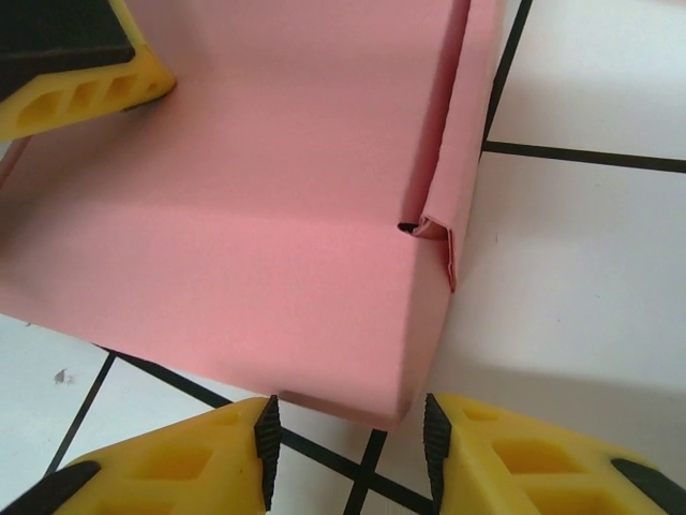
Compute the depth of pixel (453, 304) in camera coordinates. 11.5 cm
Find the box and give the pixel. Not visible? Then just say null. (268, 216)
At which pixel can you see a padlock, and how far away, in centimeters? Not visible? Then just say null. null
